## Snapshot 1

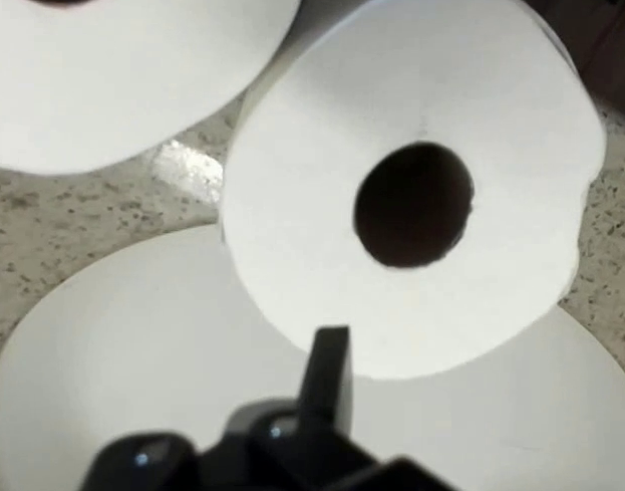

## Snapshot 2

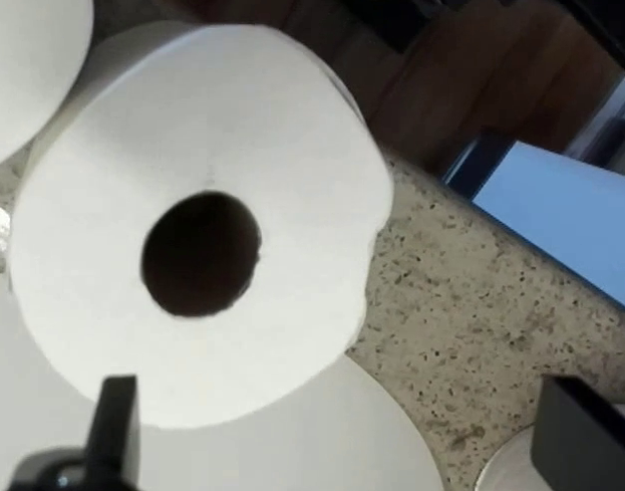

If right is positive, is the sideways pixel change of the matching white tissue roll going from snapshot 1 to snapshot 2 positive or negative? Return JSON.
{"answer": "negative"}
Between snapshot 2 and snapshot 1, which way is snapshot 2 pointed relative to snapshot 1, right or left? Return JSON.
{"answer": "right"}
